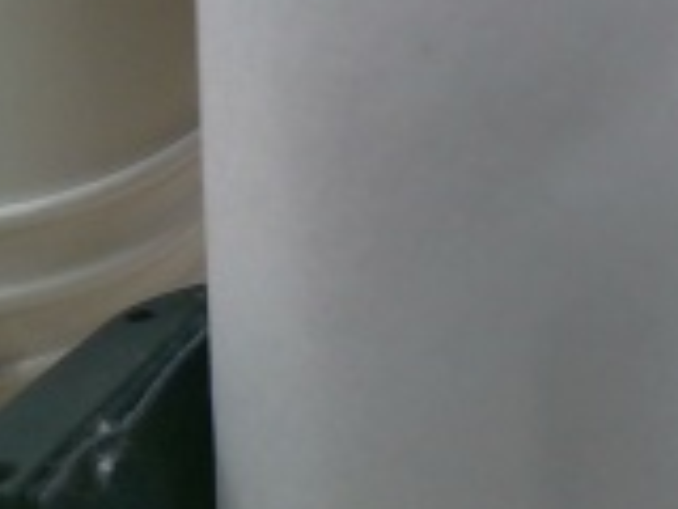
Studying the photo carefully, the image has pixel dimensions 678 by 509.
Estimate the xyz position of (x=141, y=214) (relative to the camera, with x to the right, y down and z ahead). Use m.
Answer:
(-0.028, -0.006, 0.147)

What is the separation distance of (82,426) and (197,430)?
13 mm

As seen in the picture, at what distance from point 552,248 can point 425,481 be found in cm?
1.8

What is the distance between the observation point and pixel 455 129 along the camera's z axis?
0.159ft

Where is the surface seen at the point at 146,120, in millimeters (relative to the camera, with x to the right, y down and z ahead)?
(-26, -19, 142)

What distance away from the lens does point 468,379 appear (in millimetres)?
54

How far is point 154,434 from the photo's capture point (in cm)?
7.8

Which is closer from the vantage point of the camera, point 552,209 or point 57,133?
point 552,209

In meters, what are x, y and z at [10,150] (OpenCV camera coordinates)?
(-0.041, -0.013, 0.131)

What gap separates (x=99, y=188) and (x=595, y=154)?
0.104 meters

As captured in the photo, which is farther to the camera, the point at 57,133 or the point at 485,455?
the point at 57,133

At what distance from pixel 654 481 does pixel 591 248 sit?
15mm

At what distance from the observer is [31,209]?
0.442 feet

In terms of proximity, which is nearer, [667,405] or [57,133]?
[667,405]

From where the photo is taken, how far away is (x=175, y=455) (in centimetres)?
8.1

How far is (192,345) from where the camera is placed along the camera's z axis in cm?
8.5

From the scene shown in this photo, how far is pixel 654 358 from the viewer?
49 millimetres

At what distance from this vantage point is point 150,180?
14.5cm

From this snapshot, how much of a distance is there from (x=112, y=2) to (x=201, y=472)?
0.234 feet

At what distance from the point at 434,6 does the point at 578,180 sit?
11mm

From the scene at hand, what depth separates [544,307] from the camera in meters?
0.050
